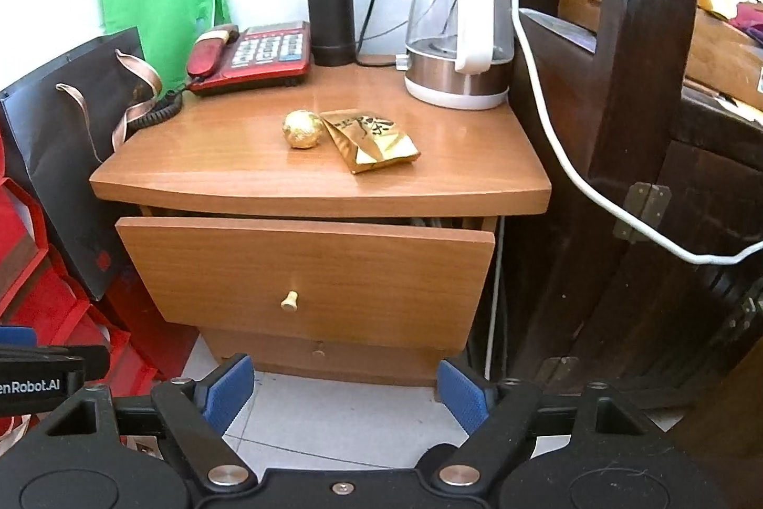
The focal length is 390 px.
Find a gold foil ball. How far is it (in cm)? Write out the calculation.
Position in the image: (302, 127)
Edge pixels: (282, 130), (323, 130)
Apparent span = 323 − 282 = 41 px
True span ≈ 3.8 cm
Depth = focal length × true span / apparent span = 390 × 3.8 / 41 = 36.1 cm
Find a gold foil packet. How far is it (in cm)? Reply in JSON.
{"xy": [368, 140], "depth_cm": 32.8}
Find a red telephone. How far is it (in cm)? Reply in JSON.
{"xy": [254, 55], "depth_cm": 49.1}
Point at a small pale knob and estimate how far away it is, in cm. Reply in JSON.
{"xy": [290, 301], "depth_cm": 37.3}
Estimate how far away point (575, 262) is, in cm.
32.1
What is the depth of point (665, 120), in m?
0.210
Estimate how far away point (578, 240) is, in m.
0.304
